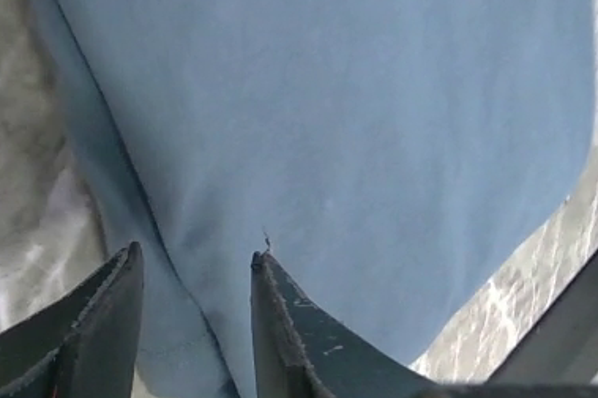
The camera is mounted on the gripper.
<question>Determine whether the blue-grey cloth @ column 314, row 18 is positioned to the right of the gripper in the frame.</question>
<answer>Yes.</answer>
<question>Along the tool's pointing axis, how far past the tip is the blue-grey cloth @ column 314, row 18?</question>
<answer>Roughly 9.6 cm.</answer>
